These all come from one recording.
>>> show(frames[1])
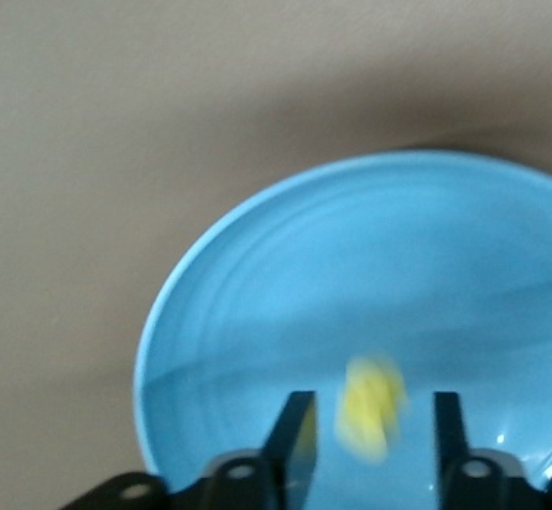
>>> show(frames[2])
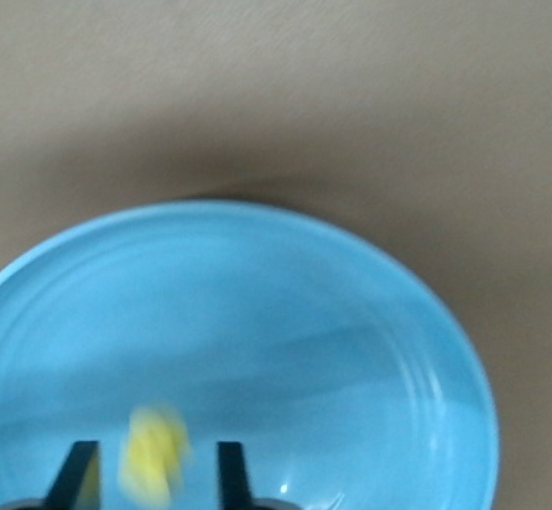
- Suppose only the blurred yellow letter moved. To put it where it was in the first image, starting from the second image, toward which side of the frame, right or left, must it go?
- right
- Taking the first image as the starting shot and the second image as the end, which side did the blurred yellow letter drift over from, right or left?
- right
